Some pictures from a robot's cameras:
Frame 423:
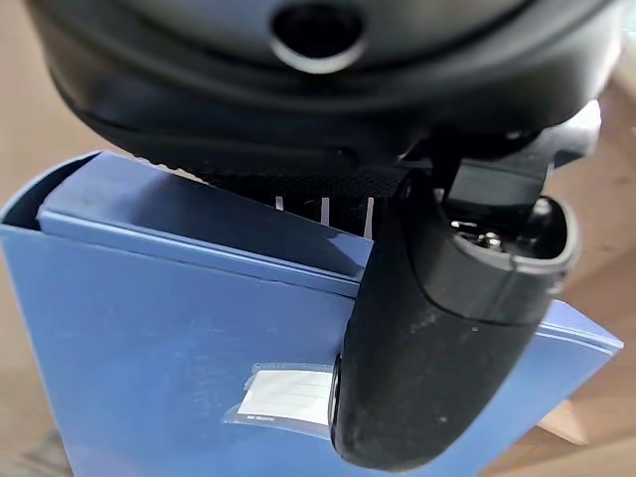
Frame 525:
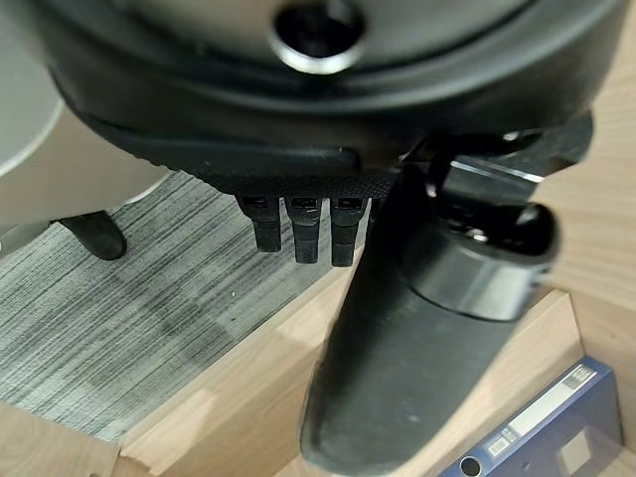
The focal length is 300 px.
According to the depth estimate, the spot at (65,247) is 543mm from the camera.
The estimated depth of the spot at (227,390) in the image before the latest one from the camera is 125mm.
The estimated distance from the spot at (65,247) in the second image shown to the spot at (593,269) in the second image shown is 774mm.
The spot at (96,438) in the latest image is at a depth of 593mm.
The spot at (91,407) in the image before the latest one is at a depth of 129mm.
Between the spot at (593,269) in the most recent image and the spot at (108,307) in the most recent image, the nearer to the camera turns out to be the spot at (593,269) in the most recent image.
